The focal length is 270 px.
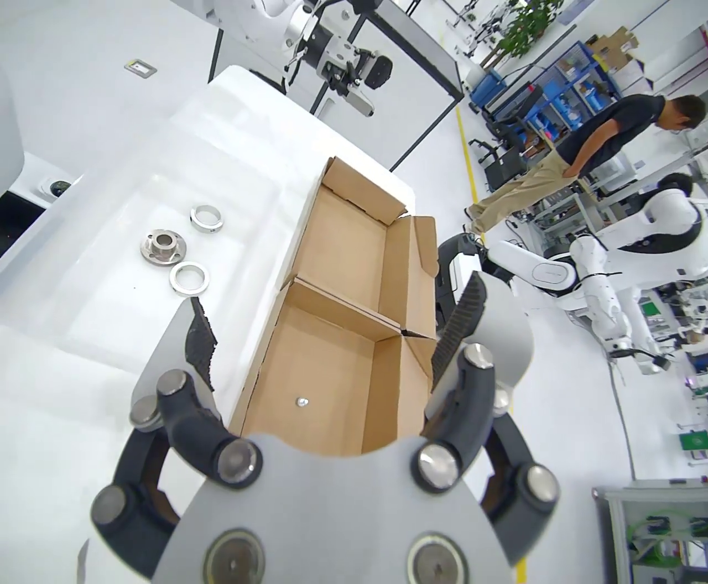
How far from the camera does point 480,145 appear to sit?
3793 mm

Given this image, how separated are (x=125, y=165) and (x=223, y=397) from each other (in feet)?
1.193

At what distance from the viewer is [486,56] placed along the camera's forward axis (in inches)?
179.94

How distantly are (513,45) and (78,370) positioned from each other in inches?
243.27

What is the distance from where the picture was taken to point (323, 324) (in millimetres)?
457

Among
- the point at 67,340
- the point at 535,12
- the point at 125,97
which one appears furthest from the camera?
the point at 535,12

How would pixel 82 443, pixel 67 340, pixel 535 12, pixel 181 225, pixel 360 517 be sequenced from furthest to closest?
pixel 535 12, pixel 181 225, pixel 67 340, pixel 82 443, pixel 360 517

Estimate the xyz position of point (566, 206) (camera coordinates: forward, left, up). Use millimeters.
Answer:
(3663, -3237, 1071)

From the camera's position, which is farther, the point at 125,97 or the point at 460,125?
the point at 460,125

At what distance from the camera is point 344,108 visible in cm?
91.5

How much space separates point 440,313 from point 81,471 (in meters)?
1.601

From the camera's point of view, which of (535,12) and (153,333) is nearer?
(153,333)

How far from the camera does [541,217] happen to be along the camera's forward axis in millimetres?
3896

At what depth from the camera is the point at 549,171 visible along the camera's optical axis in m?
2.005

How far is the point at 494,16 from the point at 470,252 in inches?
220.64

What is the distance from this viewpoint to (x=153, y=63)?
1.343 m

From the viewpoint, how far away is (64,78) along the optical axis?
1.062 meters

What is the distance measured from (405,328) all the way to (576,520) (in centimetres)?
257.8

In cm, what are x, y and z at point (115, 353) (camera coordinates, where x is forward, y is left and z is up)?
(29.5, 25.4, -8.2)

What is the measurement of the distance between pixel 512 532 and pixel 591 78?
5.418 metres

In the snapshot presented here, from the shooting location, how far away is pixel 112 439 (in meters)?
0.263

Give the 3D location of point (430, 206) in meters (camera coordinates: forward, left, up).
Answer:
(2.501, -0.830, 0.703)

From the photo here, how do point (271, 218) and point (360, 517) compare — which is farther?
point (271, 218)
